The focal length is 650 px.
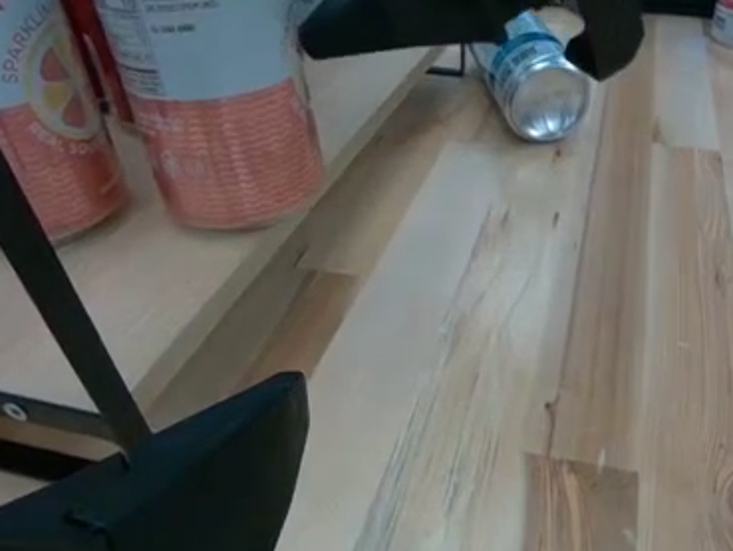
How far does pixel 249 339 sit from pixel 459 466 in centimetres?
11.9

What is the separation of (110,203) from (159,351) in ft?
0.28

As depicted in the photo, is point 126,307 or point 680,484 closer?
point 680,484

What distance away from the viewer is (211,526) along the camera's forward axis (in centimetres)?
7.9

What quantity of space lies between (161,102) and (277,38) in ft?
0.15

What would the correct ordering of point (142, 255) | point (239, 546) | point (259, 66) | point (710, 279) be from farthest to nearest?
point (710, 279)
point (142, 255)
point (259, 66)
point (239, 546)

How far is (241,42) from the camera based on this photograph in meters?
0.23

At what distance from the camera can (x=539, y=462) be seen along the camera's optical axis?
0.23m

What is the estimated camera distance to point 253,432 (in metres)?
0.09

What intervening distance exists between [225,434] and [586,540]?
0.554 feet

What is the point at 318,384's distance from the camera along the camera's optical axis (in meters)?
0.28

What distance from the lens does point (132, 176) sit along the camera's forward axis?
1.051 feet

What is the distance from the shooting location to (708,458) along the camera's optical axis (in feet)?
0.73

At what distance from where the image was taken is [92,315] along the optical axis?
0.25 metres

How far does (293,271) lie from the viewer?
0.34m

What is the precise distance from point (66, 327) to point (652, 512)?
19.3cm

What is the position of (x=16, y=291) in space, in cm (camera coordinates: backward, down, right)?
(-26.3, 0.6, -12.8)

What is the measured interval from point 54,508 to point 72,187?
223 millimetres

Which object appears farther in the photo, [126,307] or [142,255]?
[142,255]

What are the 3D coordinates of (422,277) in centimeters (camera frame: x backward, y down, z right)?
(-32.7, 0.1, 2.9)

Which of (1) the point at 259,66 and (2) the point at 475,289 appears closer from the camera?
(1) the point at 259,66

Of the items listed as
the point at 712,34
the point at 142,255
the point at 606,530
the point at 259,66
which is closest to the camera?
the point at 606,530

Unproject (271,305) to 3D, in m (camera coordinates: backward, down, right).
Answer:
(-0.321, 0.015, -0.044)
